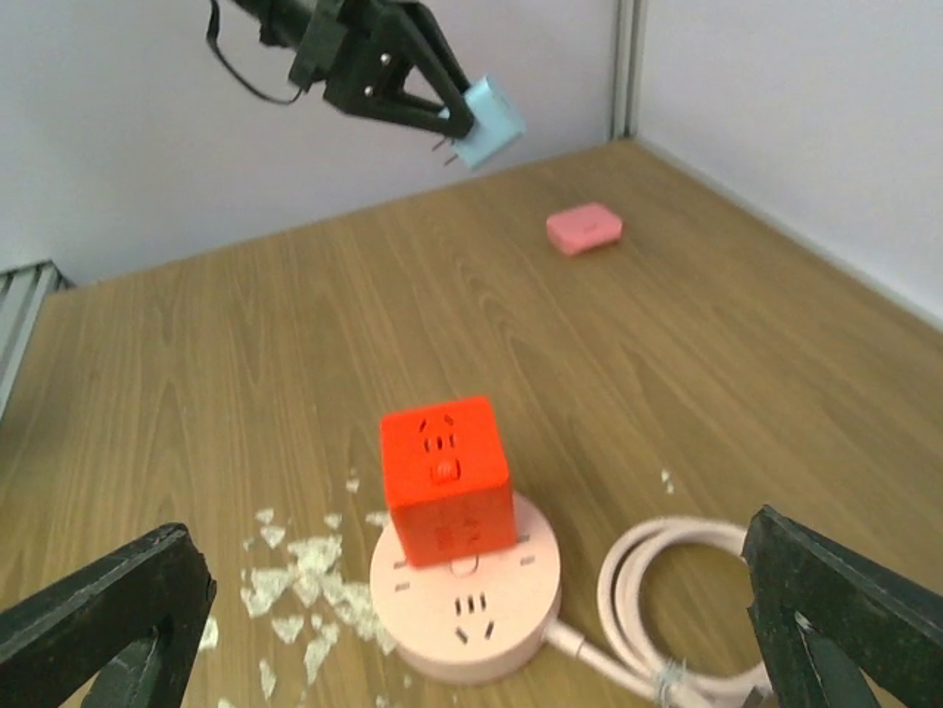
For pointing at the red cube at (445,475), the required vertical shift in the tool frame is down.
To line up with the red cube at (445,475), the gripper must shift left.
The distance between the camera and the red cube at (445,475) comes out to 11 inches.
